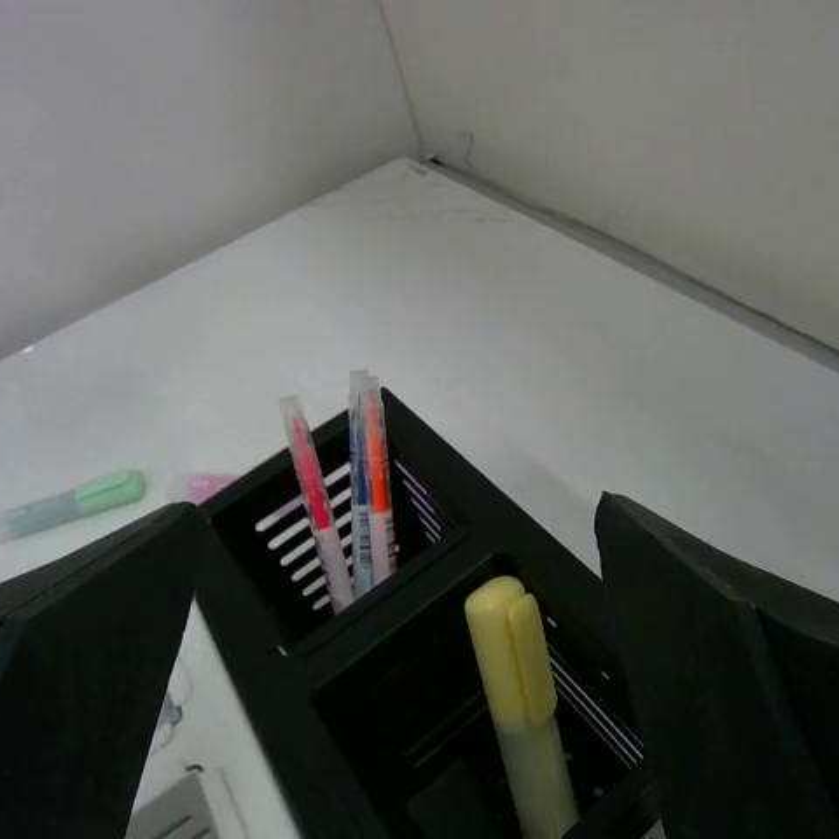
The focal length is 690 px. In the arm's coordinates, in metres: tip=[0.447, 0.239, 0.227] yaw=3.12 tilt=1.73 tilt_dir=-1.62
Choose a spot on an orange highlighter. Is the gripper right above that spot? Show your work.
Orange highlighter: pixel (381, 540)
Where the gripper would land: (507, 821)
Gap right in the image ≈ -0.032 m
Gap up in the image ≈ 0.077 m
Image right, in the arm's axes = (cos(yaw), sin(yaw)) = (cos(3.12), sin(3.12)) = (-1.000, 0.022)
Image up, in the arm's axes = (-sin(yaw), cos(yaw)) = (-0.022, -1.000)
Move = gap right × image right + gap up × image up = -0.032 × (-1.000, 0.022) + 0.077 × (-0.022, -1.000) = (0.030, -0.078) m
New position = tip + move = (0.447, 0.239) + (0.030, -0.078) = (0.477, 0.161) m
Length of the move = √(0.030² + (-0.078)²) = 0.084 m
Lined up (within 0.02 m)? 0.084 ≥ 0.02, so no
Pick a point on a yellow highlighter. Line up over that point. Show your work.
Yellow highlighter: pixel (502, 616)
Where the gripper would land: (507, 821)
Gap right in the image ≈ 0.015 m
Gap up in the image ≈ 0.022 m
Image right, in the arm's axes = (cos(yaw), sin(yaw)) = (cos(3.12), sin(3.12)) = (-1.000, 0.022)
Image up, in the arm's axes = (-sin(yaw), cos(yaw)) = (-0.022, -1.000)
Move = gap right × image right + gap up × image up = 0.015 × (-1.000, 0.022) + 0.022 × (-0.022, -1.000) = (-0.015, -0.022) m
New position = tip + move = (0.447, 0.239) + (-0.015, -0.022) = (0.432, 0.217) m
Length of the move = √((-0.015)² + (-0.022)²) = 0.027 m
Lined up before moving (within 0.02 m)? 0.027 ≥ 0.02, so no
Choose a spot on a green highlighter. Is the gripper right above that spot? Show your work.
Green highlighter: pixel (123, 488)
Where the gripper would land: (507, 821)
Gap right in the image ≈ -0.245 m
Gap up in the image ≈ 0.230 m
Image right, in the arm's axes = (cos(yaw), sin(yaw)) = (cos(3.12), sin(3.12)) = (-1.000, 0.022)
Image up, in the arm's axes = (-sin(yaw), cos(yaw)) = (-0.022, -1.000)
Move = gap right × image right + gap up × image up = -0.245 × (-1.000, 0.022) + 0.230 × (-0.022, -1.000) = (0.240, -0.235) m
New position = tip + move = (0.447, 0.239) + (0.240, -0.235) = (0.687, 0.004) m
Length of the move = √(0.240² + (-0.235)²) = 0.336 m
Lined up (within 0.02 m)? 0.336 ≥ 0.02, so no
